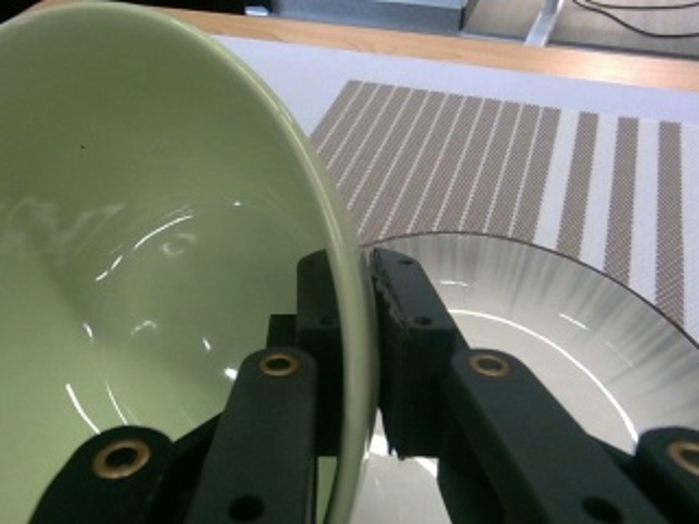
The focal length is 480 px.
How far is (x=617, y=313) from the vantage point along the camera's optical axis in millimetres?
198

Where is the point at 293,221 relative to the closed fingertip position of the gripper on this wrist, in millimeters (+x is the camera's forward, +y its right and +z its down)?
(2, -14, -16)

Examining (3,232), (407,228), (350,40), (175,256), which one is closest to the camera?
(3,232)

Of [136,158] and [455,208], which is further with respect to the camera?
[455,208]

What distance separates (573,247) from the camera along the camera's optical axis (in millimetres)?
250

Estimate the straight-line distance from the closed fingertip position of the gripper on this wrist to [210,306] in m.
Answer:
0.040

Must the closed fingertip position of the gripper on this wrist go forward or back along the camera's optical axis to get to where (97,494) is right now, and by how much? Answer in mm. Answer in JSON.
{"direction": "back", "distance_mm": 69}

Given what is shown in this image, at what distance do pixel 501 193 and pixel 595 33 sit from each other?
169.7 cm

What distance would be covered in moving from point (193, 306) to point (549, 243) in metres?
0.194

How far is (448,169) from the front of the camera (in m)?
0.293

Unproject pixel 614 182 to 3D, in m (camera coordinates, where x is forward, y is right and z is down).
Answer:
(0.279, 0.149, -0.045)

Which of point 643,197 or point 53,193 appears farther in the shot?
point 643,197

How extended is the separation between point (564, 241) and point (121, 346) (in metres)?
0.218

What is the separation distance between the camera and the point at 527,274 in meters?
0.213

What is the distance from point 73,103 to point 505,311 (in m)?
0.183

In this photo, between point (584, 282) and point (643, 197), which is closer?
point (584, 282)

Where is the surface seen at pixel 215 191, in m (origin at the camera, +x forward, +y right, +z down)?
(0.118, -0.034, -0.018)

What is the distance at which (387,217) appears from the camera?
271mm

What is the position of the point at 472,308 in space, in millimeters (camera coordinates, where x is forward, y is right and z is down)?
(218, 55, 21)

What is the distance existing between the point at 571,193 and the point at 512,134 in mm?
60

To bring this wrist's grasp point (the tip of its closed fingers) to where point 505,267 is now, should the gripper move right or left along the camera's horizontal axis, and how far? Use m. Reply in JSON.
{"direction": "right", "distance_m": 0.068}

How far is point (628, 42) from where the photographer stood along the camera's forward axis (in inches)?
62.38

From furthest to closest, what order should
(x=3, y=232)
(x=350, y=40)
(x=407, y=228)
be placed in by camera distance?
(x=350, y=40)
(x=407, y=228)
(x=3, y=232)

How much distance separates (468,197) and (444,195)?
0.013m

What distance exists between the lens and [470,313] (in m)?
0.218

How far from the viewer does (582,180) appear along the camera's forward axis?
0.281m

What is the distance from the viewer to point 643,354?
19.1 cm
